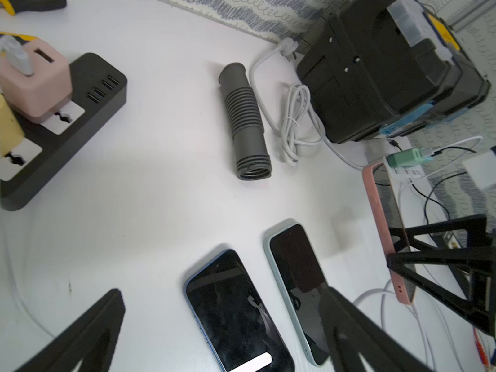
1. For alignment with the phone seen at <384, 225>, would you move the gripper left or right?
Right, I think.
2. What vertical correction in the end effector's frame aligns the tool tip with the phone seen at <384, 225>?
The gripper's vertical error to the phone seen at <384, 225>, expressed in its own frame, is 2.7 in down.
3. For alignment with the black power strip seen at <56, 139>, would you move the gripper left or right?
Left, I think.
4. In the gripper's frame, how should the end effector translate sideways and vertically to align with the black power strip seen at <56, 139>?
It's 5.5 in to the left and 1.5 in up in the gripper's frame.
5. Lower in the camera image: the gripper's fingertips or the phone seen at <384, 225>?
The gripper's fingertips are lower in the camera image.
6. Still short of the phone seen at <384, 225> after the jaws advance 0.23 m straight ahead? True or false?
false
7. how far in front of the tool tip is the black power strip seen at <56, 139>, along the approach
About 4.3 in along the axis.
